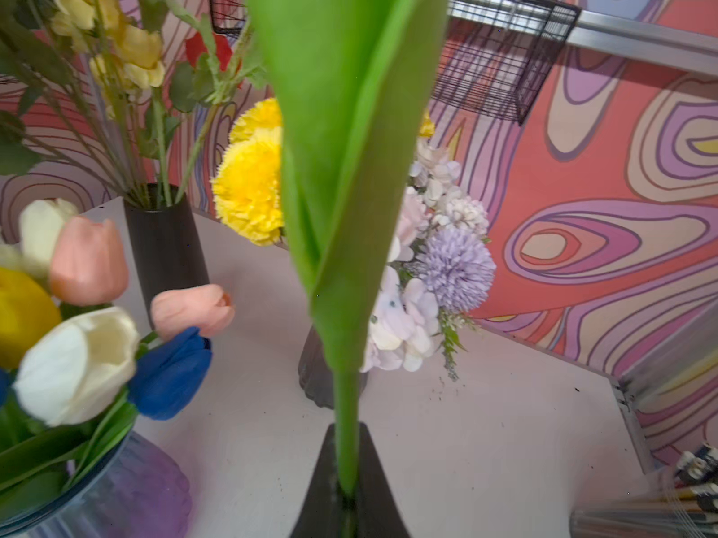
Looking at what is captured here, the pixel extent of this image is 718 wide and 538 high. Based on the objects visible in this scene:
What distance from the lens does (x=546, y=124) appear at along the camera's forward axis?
45.9 centimetres

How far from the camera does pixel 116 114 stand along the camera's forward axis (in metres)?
0.335

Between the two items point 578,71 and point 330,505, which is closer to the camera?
point 330,505

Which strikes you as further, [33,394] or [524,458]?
[524,458]

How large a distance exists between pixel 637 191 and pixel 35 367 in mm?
652

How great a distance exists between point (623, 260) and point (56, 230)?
0.702 m

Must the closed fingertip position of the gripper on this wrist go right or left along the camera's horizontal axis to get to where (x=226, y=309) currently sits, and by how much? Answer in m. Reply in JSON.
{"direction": "left", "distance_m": 0.082}

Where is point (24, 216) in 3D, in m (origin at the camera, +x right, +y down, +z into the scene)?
(-0.199, -0.029, 0.169)

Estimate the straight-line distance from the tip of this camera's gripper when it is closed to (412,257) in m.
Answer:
0.157

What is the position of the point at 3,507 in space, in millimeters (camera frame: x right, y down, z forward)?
(-166, 104, 132)

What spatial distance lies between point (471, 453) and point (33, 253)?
50.6 centimetres

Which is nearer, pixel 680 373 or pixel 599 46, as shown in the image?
pixel 599 46

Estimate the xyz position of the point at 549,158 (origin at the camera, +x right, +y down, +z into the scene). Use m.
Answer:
(0.293, -0.159, 0.481)

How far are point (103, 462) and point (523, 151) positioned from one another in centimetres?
58.5

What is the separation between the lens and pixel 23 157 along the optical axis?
224 millimetres

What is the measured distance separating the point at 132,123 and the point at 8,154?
0.153m

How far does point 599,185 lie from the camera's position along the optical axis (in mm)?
475

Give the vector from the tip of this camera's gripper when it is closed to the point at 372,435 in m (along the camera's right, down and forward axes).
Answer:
(0.022, 0.166, 0.326)

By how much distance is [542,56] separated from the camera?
394 millimetres

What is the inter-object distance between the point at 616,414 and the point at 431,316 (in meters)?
0.543

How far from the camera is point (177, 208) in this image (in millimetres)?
369

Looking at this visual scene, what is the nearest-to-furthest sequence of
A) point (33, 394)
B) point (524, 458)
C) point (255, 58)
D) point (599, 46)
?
point (33, 394), point (255, 58), point (599, 46), point (524, 458)

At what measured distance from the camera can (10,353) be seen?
0.122 m

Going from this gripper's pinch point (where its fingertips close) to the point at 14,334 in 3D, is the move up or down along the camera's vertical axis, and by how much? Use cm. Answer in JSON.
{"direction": "up", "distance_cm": 2.4}

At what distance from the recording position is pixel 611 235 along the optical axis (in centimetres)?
50.3

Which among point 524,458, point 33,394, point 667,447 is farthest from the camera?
point 667,447

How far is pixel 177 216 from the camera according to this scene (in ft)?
1.219
